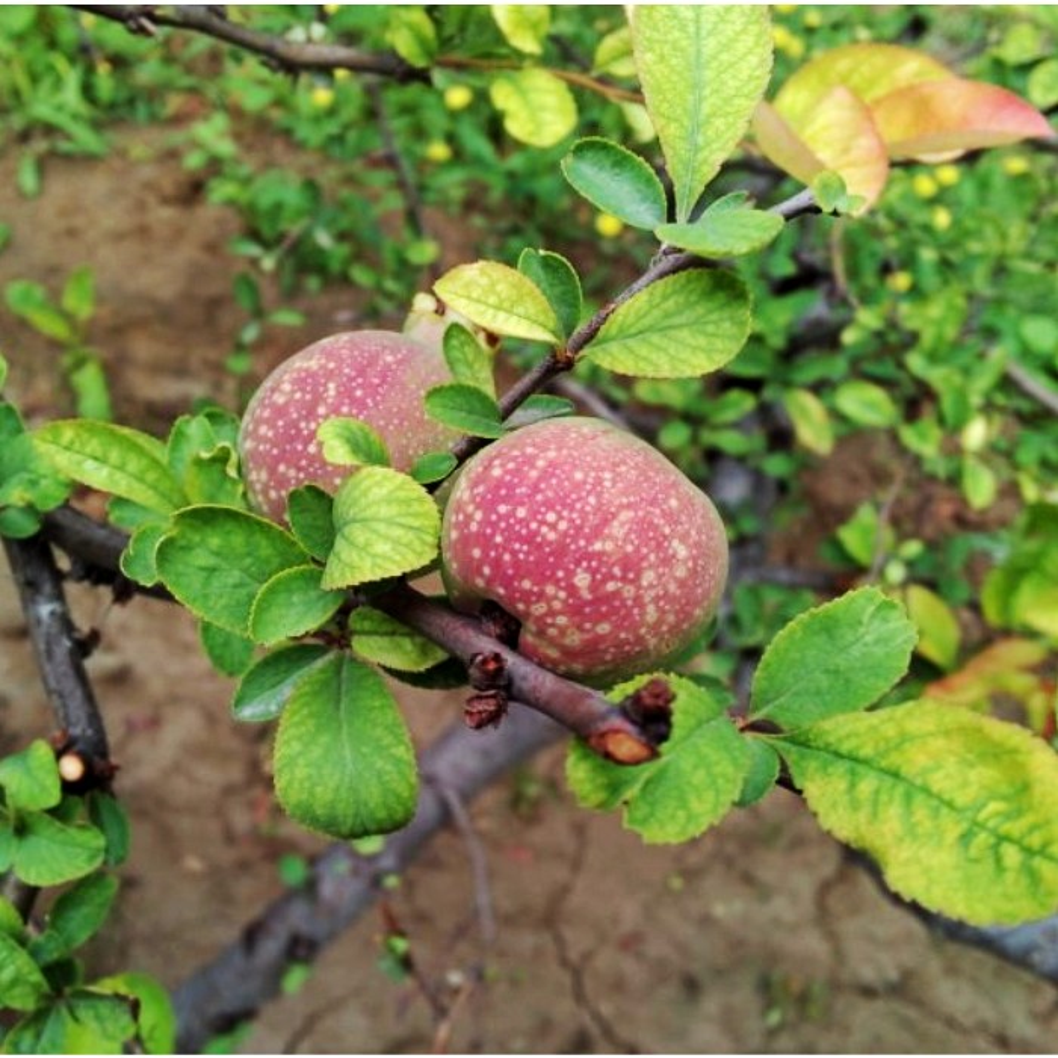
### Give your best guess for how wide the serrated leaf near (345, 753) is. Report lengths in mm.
~24 millimeters

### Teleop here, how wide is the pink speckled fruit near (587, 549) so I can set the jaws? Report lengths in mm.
~50 millimeters

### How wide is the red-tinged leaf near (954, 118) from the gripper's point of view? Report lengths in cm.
~1.6 centimeters

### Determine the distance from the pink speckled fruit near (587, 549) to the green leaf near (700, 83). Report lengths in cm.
~8.4 centimeters

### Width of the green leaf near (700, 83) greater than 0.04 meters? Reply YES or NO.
NO

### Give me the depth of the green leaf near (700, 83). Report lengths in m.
~0.300 meters

